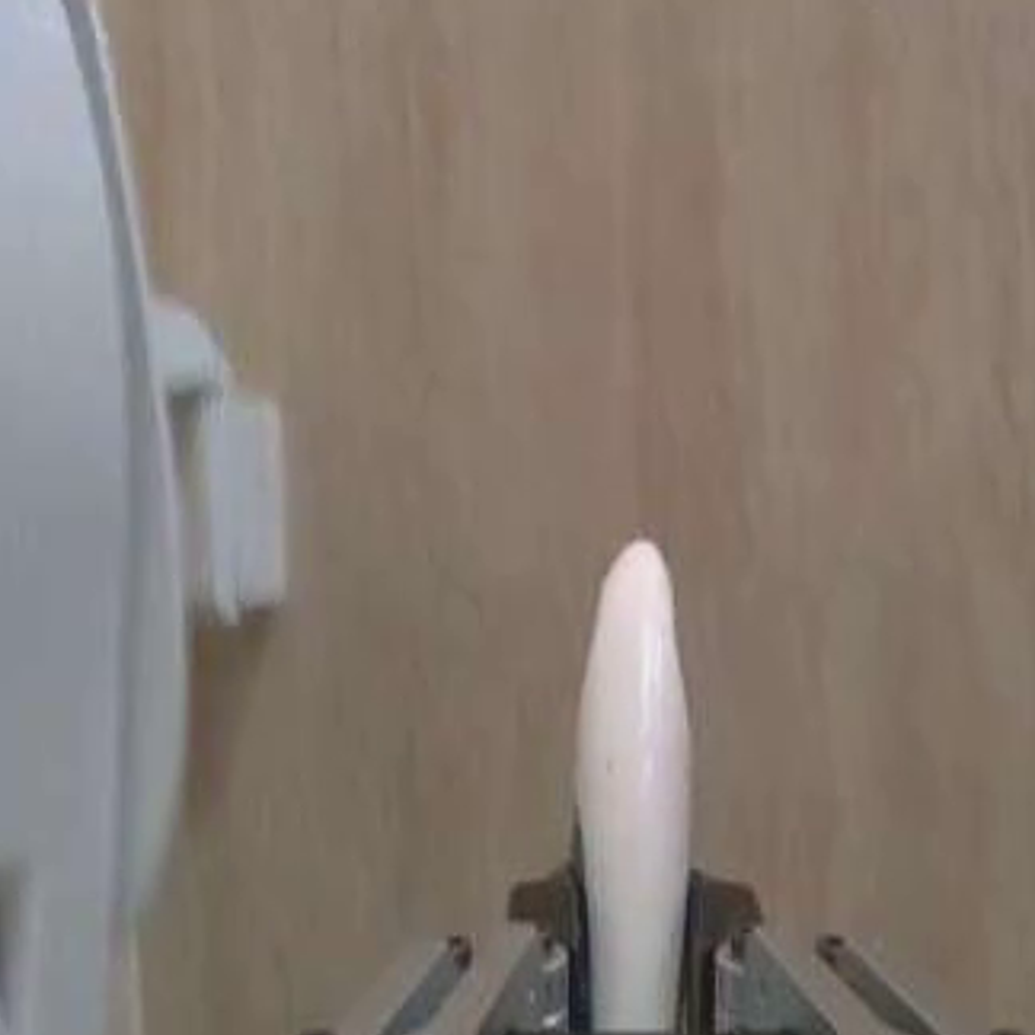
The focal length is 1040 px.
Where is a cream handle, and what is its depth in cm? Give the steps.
Pixel: (630, 768)
Edges: (576, 787), (691, 787)
Span in pixels = 691 - 576 = 115 px
Actual span ~ 2.1 cm
Distance = focal length * actual span / span in pixels = 1040 * 2.1 / 115 = 19.0 cm
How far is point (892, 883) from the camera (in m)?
0.430
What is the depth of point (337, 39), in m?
0.550
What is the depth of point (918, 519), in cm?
42.4
